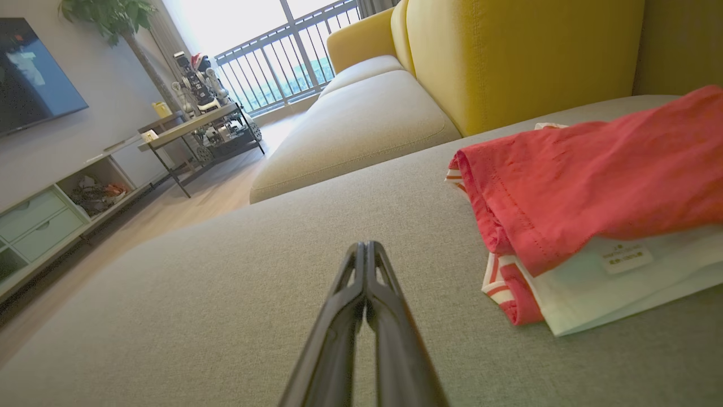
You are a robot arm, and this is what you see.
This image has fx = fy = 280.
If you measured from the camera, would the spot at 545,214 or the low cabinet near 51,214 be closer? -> The spot at 545,214
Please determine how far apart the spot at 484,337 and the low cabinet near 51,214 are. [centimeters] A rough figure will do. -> 257 cm
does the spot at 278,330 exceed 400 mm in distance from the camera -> No
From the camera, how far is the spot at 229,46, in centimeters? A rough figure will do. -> 354 cm
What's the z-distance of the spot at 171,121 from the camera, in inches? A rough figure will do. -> 108 in
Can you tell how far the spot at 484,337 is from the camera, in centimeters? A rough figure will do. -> 18 cm
